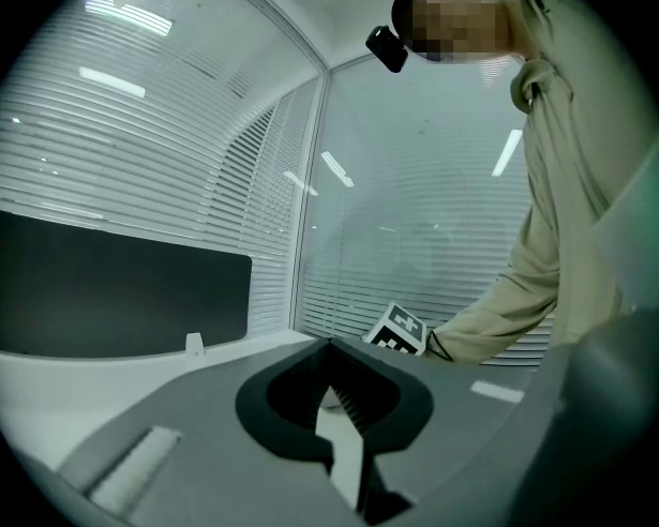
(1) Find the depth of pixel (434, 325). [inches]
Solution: That's 17.3 in.
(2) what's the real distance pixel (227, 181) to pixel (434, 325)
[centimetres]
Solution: About 76.7 cm.
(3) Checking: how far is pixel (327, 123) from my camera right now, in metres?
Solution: 0.746 m or so.
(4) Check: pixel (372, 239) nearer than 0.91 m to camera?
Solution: Yep
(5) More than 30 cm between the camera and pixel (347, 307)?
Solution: Yep
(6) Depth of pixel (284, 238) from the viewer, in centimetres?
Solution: It's roughly 62.6 cm from the lens.
